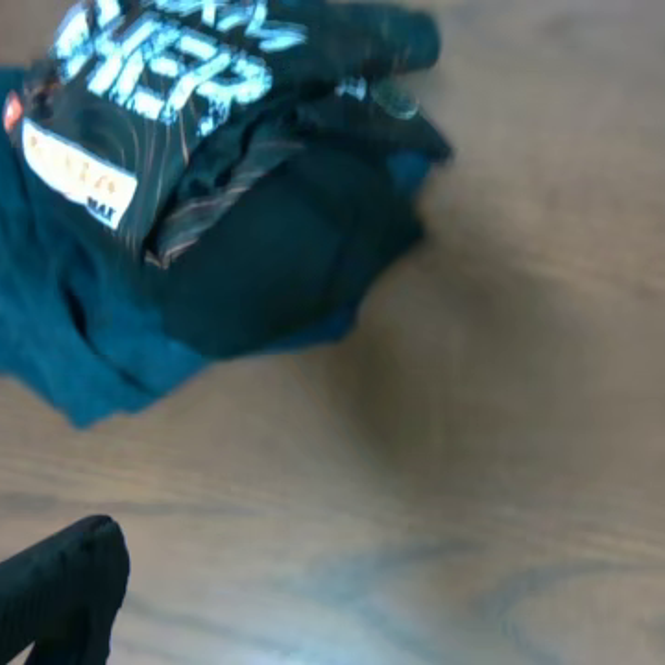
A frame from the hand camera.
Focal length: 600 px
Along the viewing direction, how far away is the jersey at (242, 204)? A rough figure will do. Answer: 304mm
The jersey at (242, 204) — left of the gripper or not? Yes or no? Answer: yes
